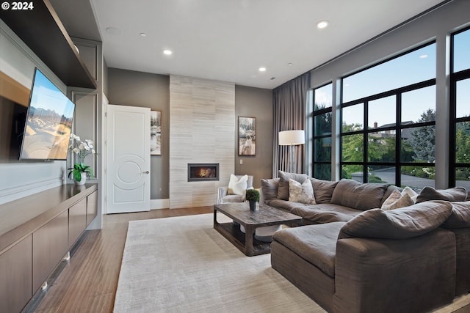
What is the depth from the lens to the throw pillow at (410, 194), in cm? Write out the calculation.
Edge pixels: (402, 189), (416, 199)
Real span across the line of sight ≈ 19.4 cm
Apparent span = √((416 − 402)² + (199 − 189)²) = 17 px
Focal length ≈ 230 px
Depth = focal length × real span / apparent span = 230 × 19.4 / 17 = 262.5 cm
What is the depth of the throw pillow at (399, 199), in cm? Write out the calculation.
Edge pixels: (380, 208), (414, 201)
Real span across the line of sight ≈ 35.7 cm
Apparent span = √((414 − 380)² + (208 − 201)²) = 35 px
Depth = focal length × real span / apparent span = 230 × 35.7 / 35 = 234.6 cm
